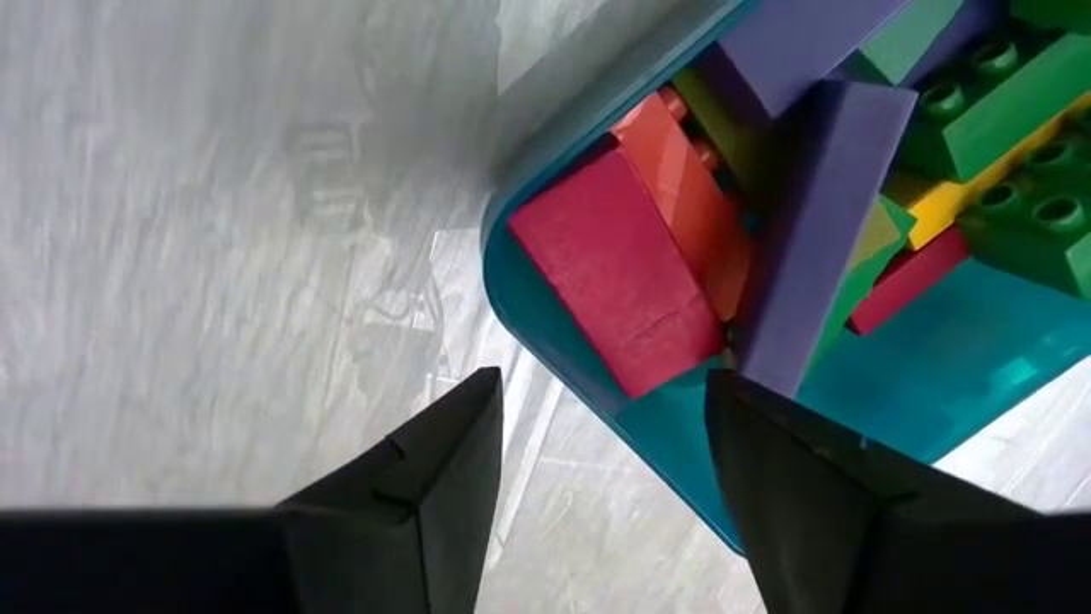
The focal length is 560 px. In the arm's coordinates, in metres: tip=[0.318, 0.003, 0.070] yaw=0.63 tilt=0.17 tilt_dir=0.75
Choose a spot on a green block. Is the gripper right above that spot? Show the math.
Green block: at (1016, 77)
Where the gripper would land: (578, 366)
Gap right in the picture ~ 0.119 m
Gap up in the picture ~ 0.063 m
Picture right, in the arm's axes = (cos(yaw), sin(yaw)) = (cos(0.63), sin(0.63)) = (0.808, 0.589)
Picture up, in the arm's axes = (-sin(yaw), cos(yaw)) = (-0.589, 0.808)
Move = gap right * picture right + gap up * picture up = 0.119 * (0.808, 0.589) + 0.063 * (-0.589, 0.808) = (0.059, 0.121) m
New position = tip + move = (0.318, 0.003) + (0.059, 0.121) = (0.377, 0.124) m
Distance to move = sqrt(0.059**2 + 0.121**2) = 0.135 m
Lined up (within 0.02 m)? 0.135 >= 0.02, so no
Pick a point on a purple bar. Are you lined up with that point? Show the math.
Purple bar: at (854, 113)
Where the gripper would land: (578, 366)
Gap right in the picture ~ 0.052 m
Gap up in the picture ~ 0.054 m
Picture right, in the arm's axes = (cos(yaw), sin(yaw)) = (cos(0.63), sin(0.63)) = (0.808, 0.589)
Picture up, in the arm's axes = (-sin(yaw), cos(yaw)) = (-0.589, 0.808)
Move = gap right * picture right + gap up * picture up = 0.052 * (0.808, 0.589) + 0.054 * (-0.589, 0.808) = (0.010, 0.074) m
New position = tip + move = (0.318, 0.003) + (0.010, 0.074) = (0.328, 0.077) m
Distance to move = sqrt(0.010**2 + 0.074**2) = 0.075 m
Lined up (within 0.02 m)? 0.075 >= 0.02, so no
